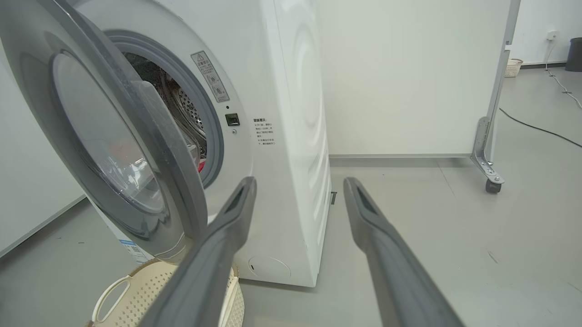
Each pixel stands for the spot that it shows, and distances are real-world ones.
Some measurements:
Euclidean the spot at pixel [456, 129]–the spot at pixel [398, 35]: 37.2 cm
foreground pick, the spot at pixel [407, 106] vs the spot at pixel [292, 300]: the spot at pixel [292, 300]
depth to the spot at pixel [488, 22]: 59.0 cm
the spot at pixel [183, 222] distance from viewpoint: 27.8 cm
